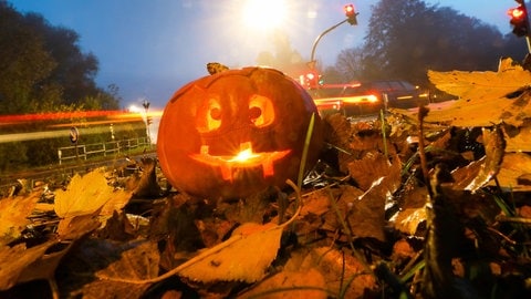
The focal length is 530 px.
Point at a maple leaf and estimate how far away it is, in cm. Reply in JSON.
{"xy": [238, 256], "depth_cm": 53.9}
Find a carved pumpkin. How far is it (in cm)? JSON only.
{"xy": [237, 133], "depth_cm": 64.4}
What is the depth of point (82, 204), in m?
0.594
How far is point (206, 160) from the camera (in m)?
0.644
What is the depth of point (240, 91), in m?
0.646
